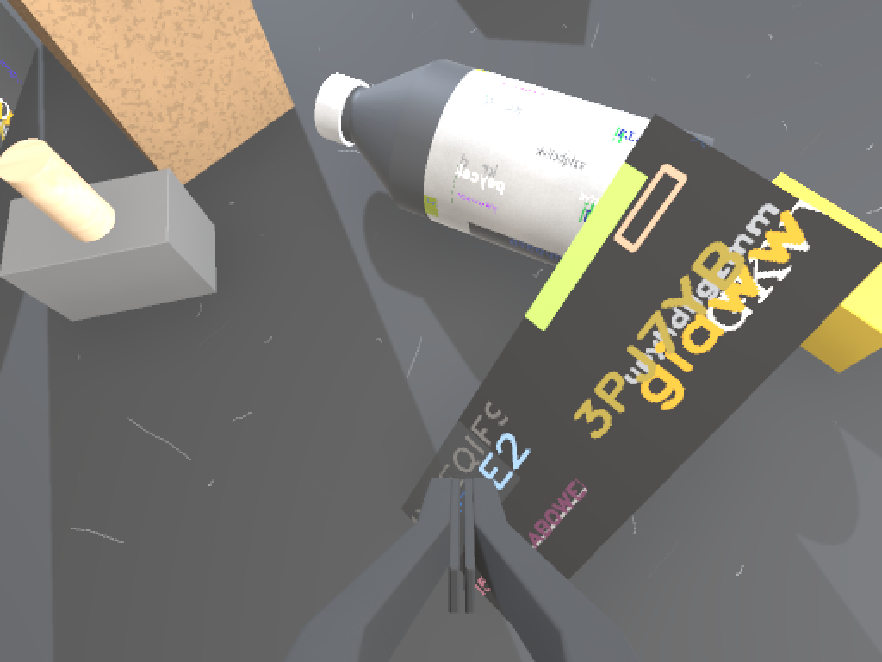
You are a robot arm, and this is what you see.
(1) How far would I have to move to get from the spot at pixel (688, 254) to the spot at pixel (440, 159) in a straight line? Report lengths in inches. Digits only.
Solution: 4
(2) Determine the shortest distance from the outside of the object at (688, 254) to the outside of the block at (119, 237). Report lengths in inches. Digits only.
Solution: 5
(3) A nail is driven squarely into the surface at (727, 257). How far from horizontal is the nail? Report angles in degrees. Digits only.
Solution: 44
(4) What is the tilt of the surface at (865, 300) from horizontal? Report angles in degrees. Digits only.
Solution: 0
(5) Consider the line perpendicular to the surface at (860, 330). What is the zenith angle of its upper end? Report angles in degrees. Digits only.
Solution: 89
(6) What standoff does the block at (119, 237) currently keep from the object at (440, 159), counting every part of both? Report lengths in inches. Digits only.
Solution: 3
